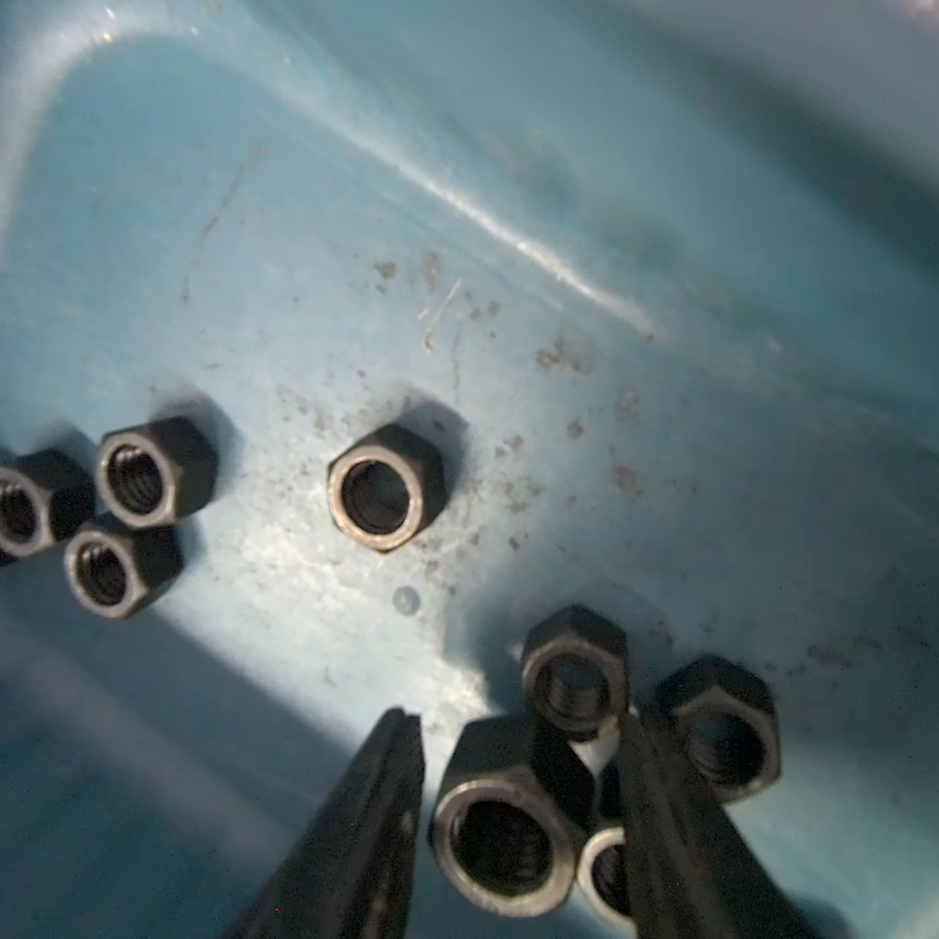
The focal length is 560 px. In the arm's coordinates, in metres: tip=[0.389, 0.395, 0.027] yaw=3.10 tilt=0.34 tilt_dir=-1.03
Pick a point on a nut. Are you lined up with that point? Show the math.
Nut: at (503, 832)
Going straight down, the gripper lands at: (516, 748)
Error right in the picture ≈ -0.001 m
Error up in the picture ≈ -0.013 m
Picture right, in the arm's axes = (cos(yaw), sin(yaw)) = (cos(3.10), sin(3.10)) = (-0.999, 0.042)
Picture up, in the arm's axes = (-sin(yaw), cos(yaw)) = (-0.042, -0.999)
Move = error right · picture right + error up · picture up = -0.001 · (-0.999, 0.042) + (-0.013) · (-0.042, -0.999) = (0.002, 0.013) m
New position = tip + move = (0.389, 0.395) + (0.002, 0.013) = (0.391, 0.408) m
Distance to move = √(0.002² + 0.013²) = 0.013 m
Lined up (within 0.02 m)? 0.013 < 0.02, so yes
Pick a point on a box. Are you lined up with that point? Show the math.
Box: at (578, 226)
Going straight down, the gripper lands at: (516, 748)
Error right in the picture ≈ 0.008 m
Error up in the picture ≈ 0.080 m
Picture right, in the arm's axes = (cos(yaw), sin(yaw)) = (cos(3.10), sin(3.10)) = (-0.999, 0.042)
Picture up, in the arm's axes = (-sin(yaw), cos(yaw)) = (-0.042, -0.999)
Move = error right · picture right + error up · picture up = 0.008 · (-0.999, 0.042) + 0.080 · (-0.042, -0.999) = (-0.011, -0.080) m
New position = tip + move = (0.389, 0.395) + (-0.011, -0.080) = (0.378, 0.315) m
Distance to move = √((-0.011)² + (-0.080)²) = 0.081 m
Lined up (within 0.02 m)? 0.081 ≥ 0.02, so no
